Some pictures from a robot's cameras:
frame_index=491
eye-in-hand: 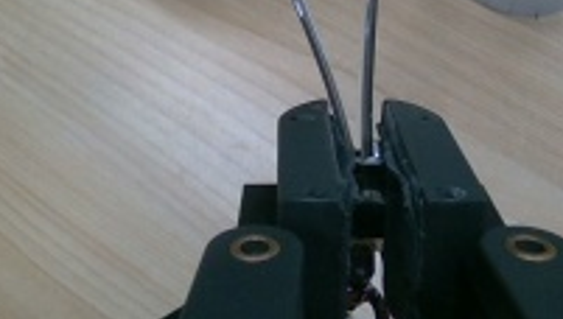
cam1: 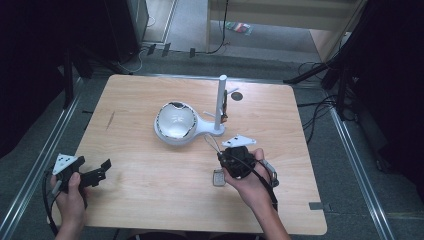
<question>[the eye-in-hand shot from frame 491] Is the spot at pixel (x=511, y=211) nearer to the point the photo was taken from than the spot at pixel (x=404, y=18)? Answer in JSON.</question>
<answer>{"estimate": true}</answer>
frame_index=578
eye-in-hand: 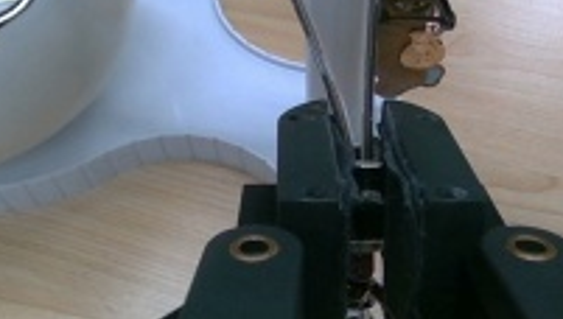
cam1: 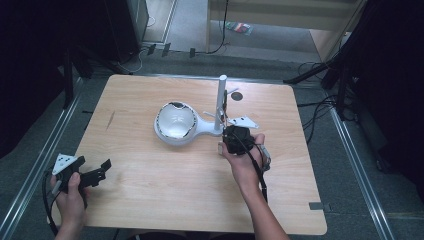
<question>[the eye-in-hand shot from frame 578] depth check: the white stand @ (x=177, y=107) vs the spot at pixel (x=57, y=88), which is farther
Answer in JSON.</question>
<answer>{"estimate": "white stand @ (x=177, y=107)"}</answer>
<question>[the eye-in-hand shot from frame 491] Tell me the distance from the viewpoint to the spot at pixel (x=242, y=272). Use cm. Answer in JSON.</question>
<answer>{"estimate_cm": 6.9}</answer>
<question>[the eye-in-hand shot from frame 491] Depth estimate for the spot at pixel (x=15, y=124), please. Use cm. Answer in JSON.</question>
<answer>{"estimate_cm": 22.2}</answer>
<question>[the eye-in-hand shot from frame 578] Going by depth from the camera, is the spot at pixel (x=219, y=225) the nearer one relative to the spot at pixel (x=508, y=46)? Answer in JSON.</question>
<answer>{"estimate": true}</answer>
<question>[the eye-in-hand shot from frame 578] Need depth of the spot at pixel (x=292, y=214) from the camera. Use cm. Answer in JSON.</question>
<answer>{"estimate_cm": 7.7}</answer>
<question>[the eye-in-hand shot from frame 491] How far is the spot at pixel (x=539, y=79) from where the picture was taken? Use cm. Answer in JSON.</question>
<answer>{"estimate_cm": 21.9}</answer>
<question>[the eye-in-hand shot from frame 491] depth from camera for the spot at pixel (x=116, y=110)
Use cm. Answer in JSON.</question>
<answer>{"estimate_cm": 22.3}</answer>
